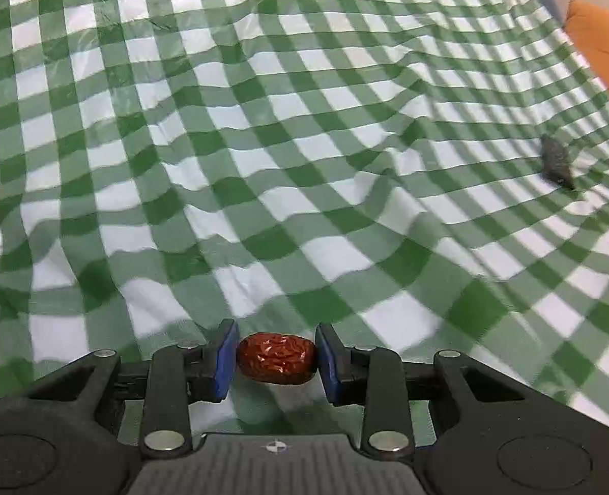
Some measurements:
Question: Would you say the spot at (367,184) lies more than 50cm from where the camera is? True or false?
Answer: False.

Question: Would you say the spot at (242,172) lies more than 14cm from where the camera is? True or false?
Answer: True.

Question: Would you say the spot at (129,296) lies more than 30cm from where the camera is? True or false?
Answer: False.

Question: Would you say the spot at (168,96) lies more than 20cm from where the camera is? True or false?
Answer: True.

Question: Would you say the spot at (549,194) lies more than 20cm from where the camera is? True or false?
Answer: True.

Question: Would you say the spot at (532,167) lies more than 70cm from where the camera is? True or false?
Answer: False.

